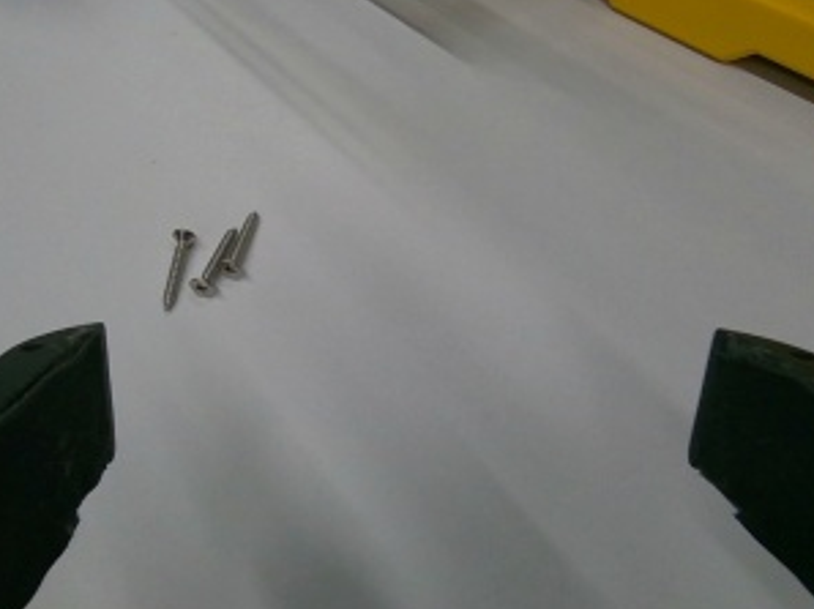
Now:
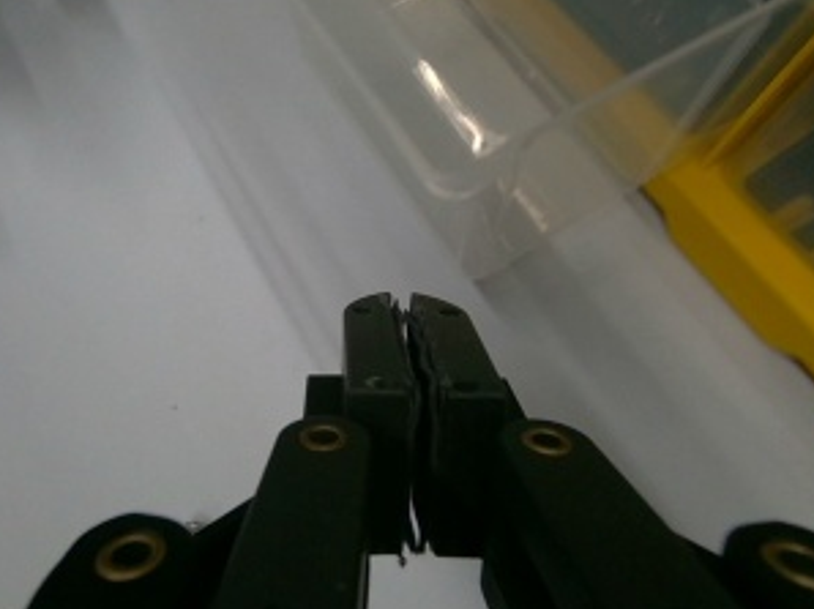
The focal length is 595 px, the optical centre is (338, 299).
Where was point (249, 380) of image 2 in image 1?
[231, 133]
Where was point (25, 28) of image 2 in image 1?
out of view
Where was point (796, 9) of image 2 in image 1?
out of view
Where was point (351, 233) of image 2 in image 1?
[319, 28]
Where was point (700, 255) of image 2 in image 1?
[640, 2]
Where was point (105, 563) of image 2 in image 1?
on the gripper
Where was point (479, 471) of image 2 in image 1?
on the gripper
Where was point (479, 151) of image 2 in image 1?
out of view
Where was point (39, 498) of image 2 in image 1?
out of view
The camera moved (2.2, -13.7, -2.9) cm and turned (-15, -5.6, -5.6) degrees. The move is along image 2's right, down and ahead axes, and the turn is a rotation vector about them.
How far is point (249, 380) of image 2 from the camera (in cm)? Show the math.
Match in image 1: (231, 133)
Lens distortion: small
Without the rotation = (231, 133) rotated by (15, 5.6, 5.6) degrees = (308, -58)
Shift in y = -58 − 380 = -438 px
Pixels from centre = -58 − 299 = -357 px
Depth = (focal length × move down − pixels from centre × move ahead) ÷ shift = (595 × (-13.7) − (-357) × (-2.9)) ÷ (-438) = (-8151.5 − 1035.3) ÷ (-438) = -9186.8 ÷ (-438) = 21.0 cm
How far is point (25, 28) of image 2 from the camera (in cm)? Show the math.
Match in image 1: out of view, so can't triangulate
Estimated depth ≈ 27.0 cm
